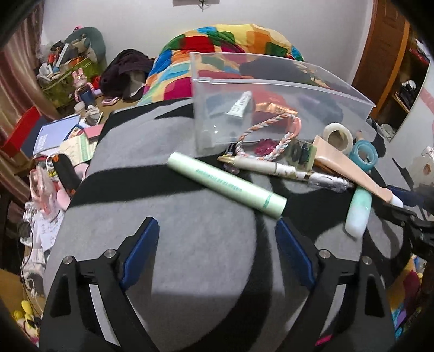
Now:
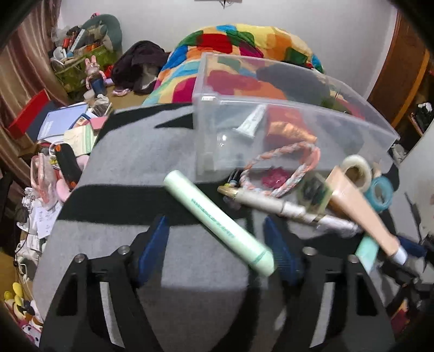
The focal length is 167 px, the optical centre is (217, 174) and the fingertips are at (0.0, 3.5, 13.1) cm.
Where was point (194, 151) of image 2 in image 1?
[193, 133]
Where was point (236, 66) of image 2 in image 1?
[220, 65]
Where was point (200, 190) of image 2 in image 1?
[203, 162]
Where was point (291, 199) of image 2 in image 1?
[282, 162]
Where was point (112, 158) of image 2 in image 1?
[118, 147]
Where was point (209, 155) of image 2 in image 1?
[207, 132]
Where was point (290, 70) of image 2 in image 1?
[271, 61]
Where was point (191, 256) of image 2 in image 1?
[200, 215]
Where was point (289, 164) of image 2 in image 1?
[276, 136]
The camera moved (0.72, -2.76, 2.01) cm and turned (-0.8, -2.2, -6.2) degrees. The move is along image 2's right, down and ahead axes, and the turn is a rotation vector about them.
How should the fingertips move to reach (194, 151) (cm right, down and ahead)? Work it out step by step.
In image 1: (193, 133)
Lens distortion: small
Without the rotation = (193, 133) rotated by (0.8, 2.2, 6.2) degrees = (204, 129)
Parallax in y = 129 − 151 = -22 px
Pixels from centre = 129 − 174 = -45 px
Depth = (focal length × move down − pixels from centre × move ahead) / parallax = (167 × (-2.76) − (-45) × 2.01) / (-22) = (-460.92 − (-90.45)) / (-22) = -370.47 / (-22) = 16.8 cm
Right of the camera = (x − centre x) × depth / focal length = (194 − 217) × 16.8 / 167 = -2.3 cm
Down from the camera = (y − centre y) × depth / focal length = (151 − 174) × 16.8 / 167 = -2.3 cm
From the fingertips = (right, down, depth) − fingertips = (-2.3, -2.3, 16.8) − (0.0, 3.5, 13.1) = (-2.3, -5.8, 3.7) cm
Between the fingers? no
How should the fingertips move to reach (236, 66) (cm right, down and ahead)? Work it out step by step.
In image 1: (220, 65)
Lens distortion: too large to triangulate
Depth by eye ≈ 20.5 cm
Right of the camera ≈ 2.8 cm
Down from the camera ≈ -15.9 cm
From the fingertips = (right, down, depth) − fingertips = (2.8, -15.9, 20.5) − (0.0, 3.5, 13.1) = (2.8, -19.4, 7.4) cm
Between the fingers? no
